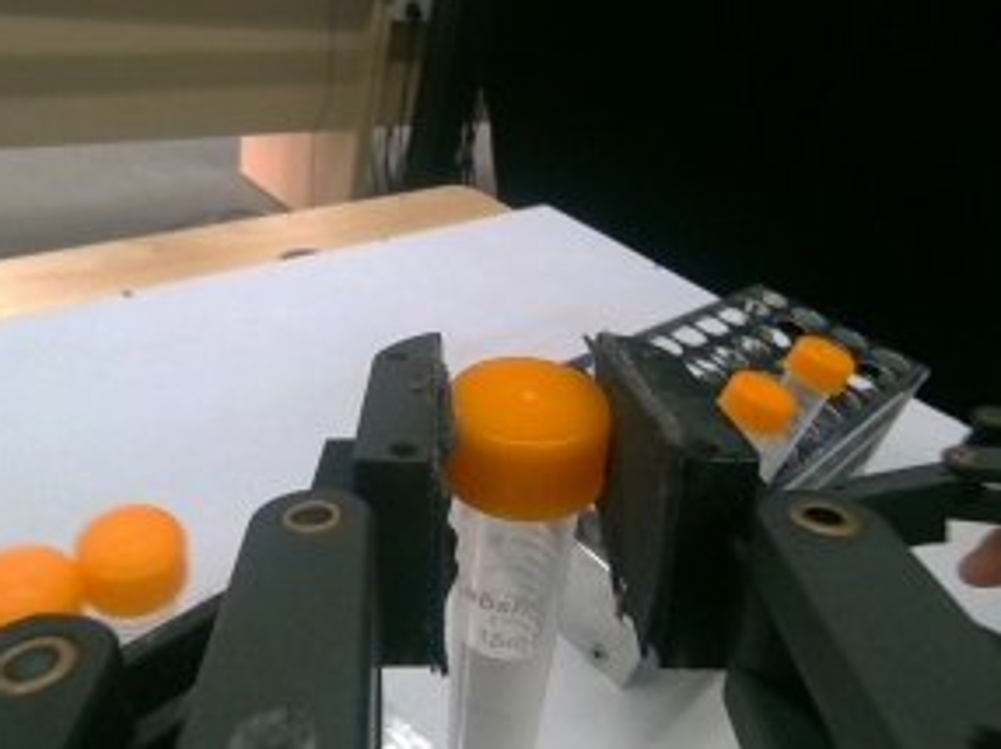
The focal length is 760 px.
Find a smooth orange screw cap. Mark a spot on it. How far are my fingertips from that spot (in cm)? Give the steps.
Where the fingertips would meet: at (509, 431), depth ≈ 11.2 cm
Smooth orange screw cap: at (127, 547), depth ≈ 14.7 cm
Forward = object depth − fingertip depth = 14.7 − 11.2 = 3.5 cm
Right of the fingertips ≈ -7.1 cm
Down from the fingertips ≈ 2.5 cm
Straight-line distance = √(forward² + right² + down²) = √(3.5² + (-7.1)² + 2.5²) = 8.3 cm
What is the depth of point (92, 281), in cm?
47.9
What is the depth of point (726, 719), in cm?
28.4
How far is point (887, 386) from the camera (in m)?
0.371
